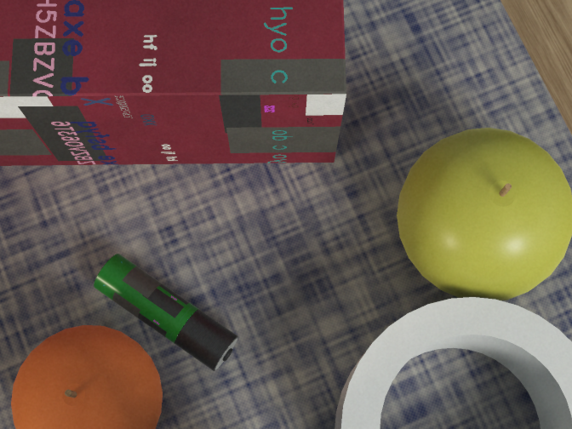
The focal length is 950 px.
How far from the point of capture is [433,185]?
1.252 feet

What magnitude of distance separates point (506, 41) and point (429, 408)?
0.181 meters

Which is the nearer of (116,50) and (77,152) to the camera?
(116,50)

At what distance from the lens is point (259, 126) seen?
1.299 feet

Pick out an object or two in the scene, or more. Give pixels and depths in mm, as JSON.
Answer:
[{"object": "box", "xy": [145, 80], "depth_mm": 362}, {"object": "battery", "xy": [165, 311], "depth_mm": 410}]

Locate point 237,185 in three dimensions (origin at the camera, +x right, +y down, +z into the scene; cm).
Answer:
(-2.3, -1.3, 44.3)

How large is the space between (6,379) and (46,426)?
64mm

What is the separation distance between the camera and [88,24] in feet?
1.205

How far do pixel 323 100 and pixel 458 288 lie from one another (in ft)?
0.313

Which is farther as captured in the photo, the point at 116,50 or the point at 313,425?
the point at 313,425

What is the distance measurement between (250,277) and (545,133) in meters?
0.156

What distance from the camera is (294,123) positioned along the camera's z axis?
1.290 ft

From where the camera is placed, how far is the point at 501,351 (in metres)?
0.402

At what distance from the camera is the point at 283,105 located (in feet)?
1.224

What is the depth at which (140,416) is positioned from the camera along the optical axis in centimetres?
37.5

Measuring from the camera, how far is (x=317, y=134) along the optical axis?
16.03 inches

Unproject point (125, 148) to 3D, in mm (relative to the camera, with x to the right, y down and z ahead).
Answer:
(-71, -29, 422)

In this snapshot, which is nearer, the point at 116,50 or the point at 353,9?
the point at 116,50
